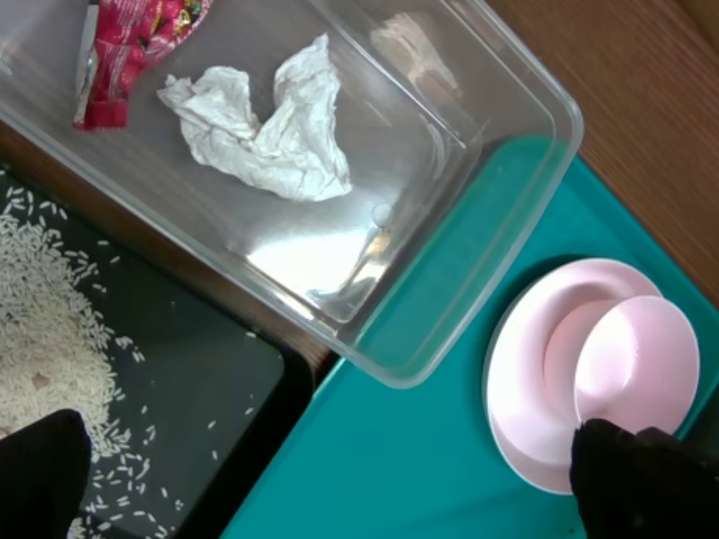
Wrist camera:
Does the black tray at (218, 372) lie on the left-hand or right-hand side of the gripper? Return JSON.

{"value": "left"}

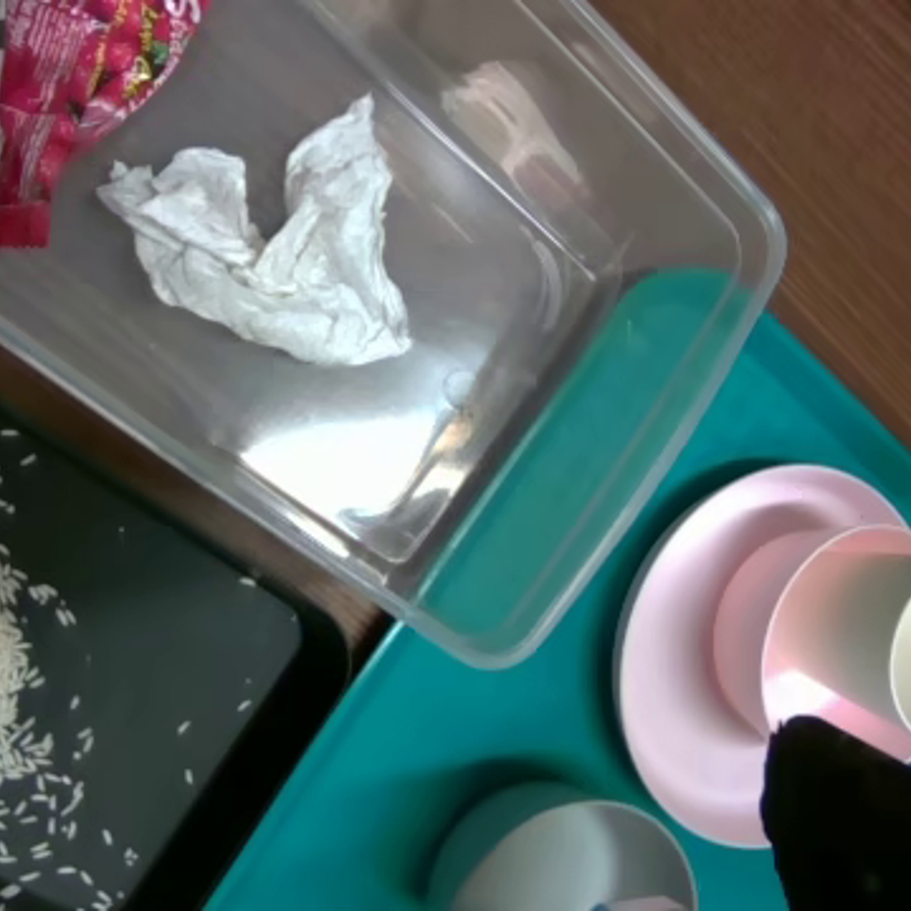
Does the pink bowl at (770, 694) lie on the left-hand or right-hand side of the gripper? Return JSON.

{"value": "right"}

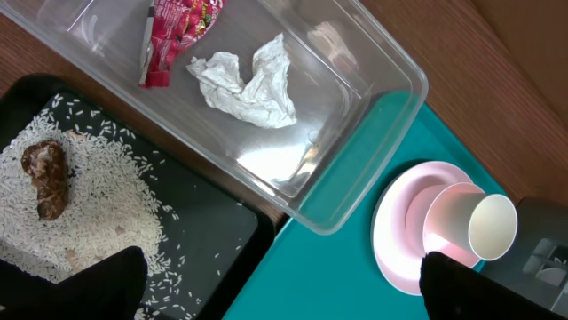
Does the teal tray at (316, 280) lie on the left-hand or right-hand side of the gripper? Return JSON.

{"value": "right"}

